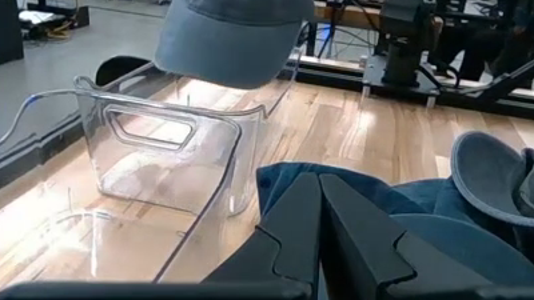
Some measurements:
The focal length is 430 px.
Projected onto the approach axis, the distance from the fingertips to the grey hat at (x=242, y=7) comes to 14.5 inches.
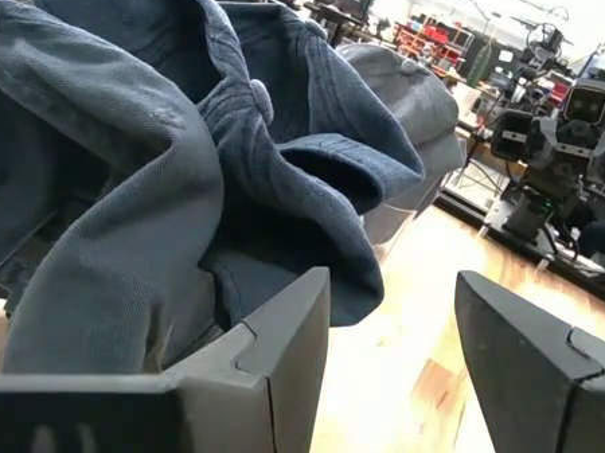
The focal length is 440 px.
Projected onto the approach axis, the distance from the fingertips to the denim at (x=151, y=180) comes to 0.9 inches.
